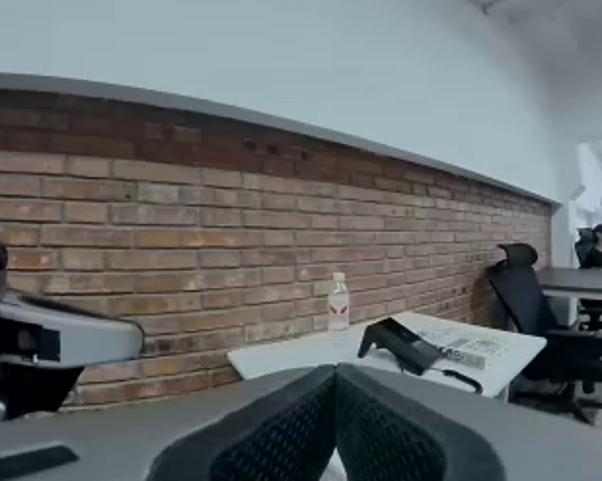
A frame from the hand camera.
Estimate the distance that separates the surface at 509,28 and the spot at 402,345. 2.905 m.
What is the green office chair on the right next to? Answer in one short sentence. The office chair on the right is black, not green, and it is next to a desk.
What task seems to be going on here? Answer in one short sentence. A gripper seems to be working near a small white table with a few items on it, but the exact task isn't clear.
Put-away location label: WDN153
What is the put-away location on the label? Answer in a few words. Location WDN153
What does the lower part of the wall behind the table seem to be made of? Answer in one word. Brick
